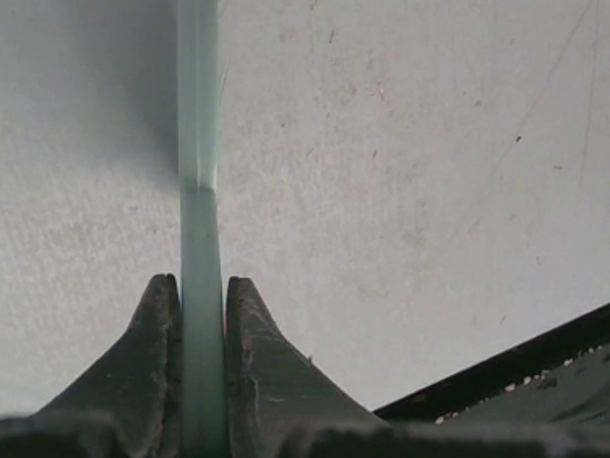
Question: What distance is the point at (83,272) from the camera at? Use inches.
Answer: Roughly 11.4 inches.

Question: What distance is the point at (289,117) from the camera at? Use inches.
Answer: Roughly 12.0 inches.

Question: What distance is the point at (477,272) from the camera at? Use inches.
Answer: Roughly 16.0 inches.

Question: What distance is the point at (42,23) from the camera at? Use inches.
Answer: Roughly 9.4 inches.

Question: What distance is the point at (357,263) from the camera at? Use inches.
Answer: Roughly 14.2 inches.

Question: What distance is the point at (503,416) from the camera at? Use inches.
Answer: Roughly 18.5 inches.

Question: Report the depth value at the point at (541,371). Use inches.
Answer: Roughly 18.6 inches.

